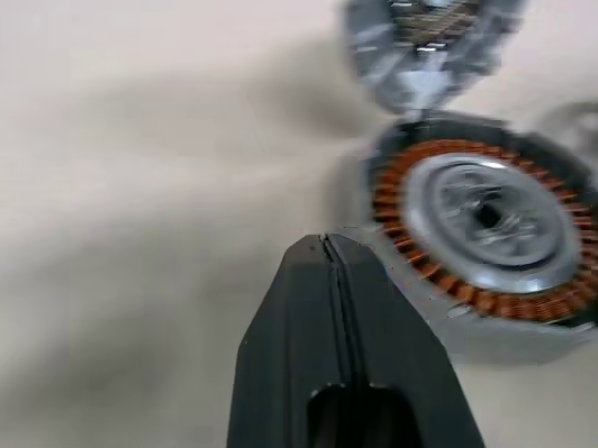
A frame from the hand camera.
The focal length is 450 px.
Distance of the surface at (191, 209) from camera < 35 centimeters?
yes
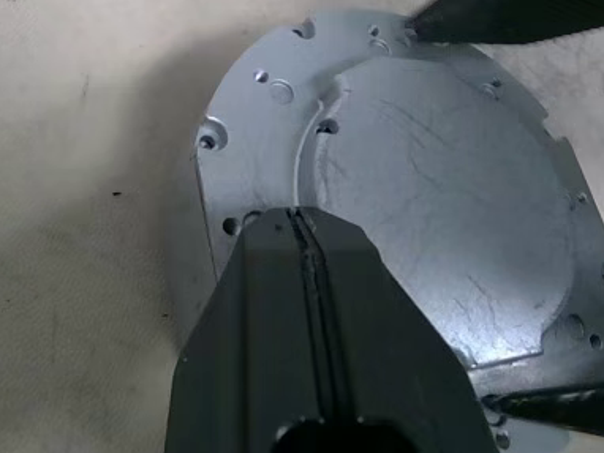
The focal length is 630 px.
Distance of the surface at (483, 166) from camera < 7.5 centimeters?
no
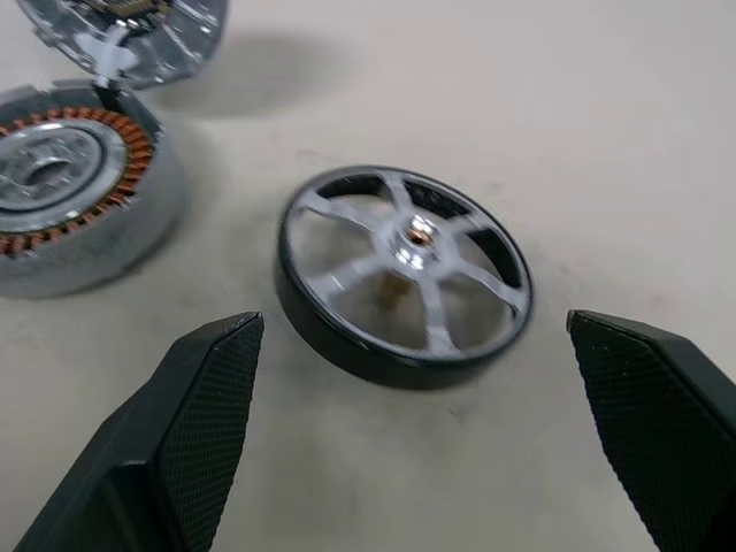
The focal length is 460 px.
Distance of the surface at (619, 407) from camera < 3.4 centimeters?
no
